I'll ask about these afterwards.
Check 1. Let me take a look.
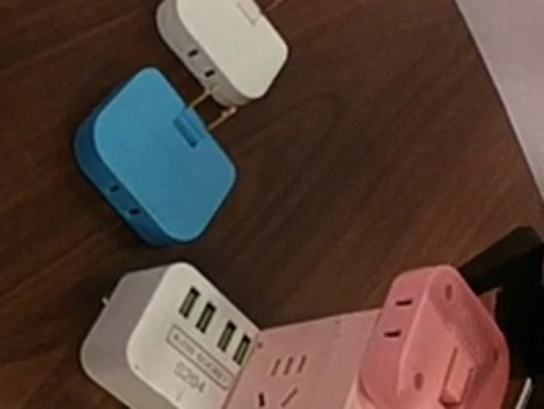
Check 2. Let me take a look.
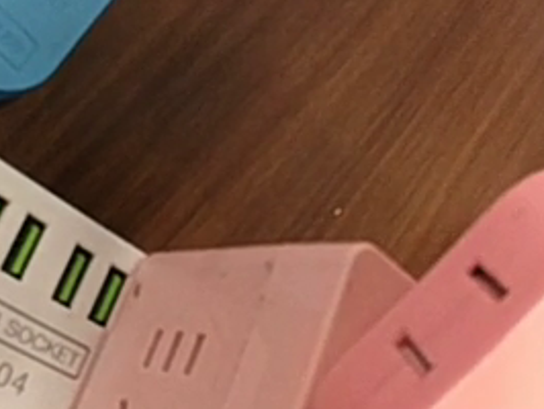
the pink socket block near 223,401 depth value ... 10.5 cm
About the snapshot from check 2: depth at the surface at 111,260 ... 14.1 cm
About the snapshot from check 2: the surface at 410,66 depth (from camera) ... 27.3 cm
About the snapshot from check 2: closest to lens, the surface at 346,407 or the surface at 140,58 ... the surface at 346,407
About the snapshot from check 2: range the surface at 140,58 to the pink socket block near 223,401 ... 11.0 cm
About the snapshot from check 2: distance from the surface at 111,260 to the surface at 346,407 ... 7.0 cm
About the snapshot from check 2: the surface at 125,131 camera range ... 17.9 cm
